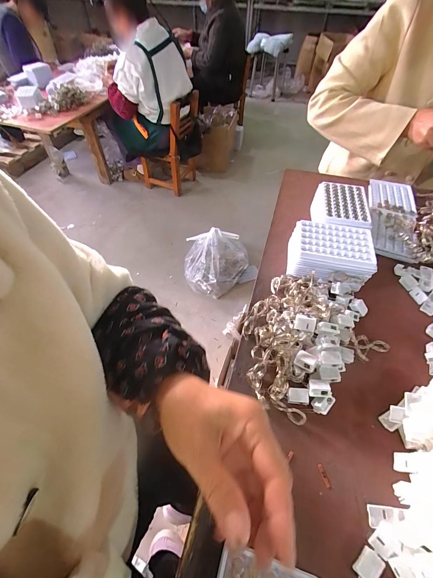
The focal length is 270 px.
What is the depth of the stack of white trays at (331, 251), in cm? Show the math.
Endpoints: (286, 258), (376, 258)
Physical size ~ 16.0 cm
Apparent size = 376 - 286 = 90 px
Depth = focal length * physical size / apparent size = 270 * 16.0 / 90 = 48.0 cm
